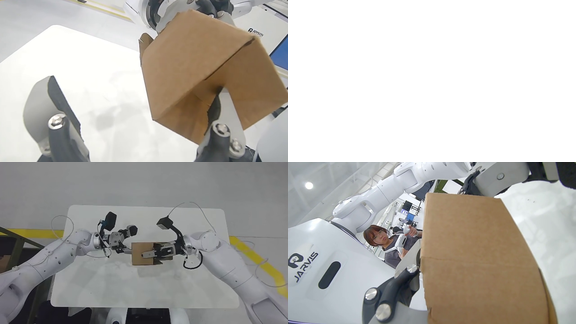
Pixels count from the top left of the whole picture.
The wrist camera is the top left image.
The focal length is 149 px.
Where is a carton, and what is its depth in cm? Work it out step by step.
Pixel: (200, 69)
Endpoints: (149, 106), (261, 43)
Span in pixels = √((261 − 149)² + (106 − 43)²) = 129 px
Real span ≈ 7.9 cm
Distance = focal length × real span ÷ span in pixels = 149 × 7.9 ÷ 129 = 9.1 cm
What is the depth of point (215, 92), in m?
0.118
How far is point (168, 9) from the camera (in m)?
0.192
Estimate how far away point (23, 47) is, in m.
0.446
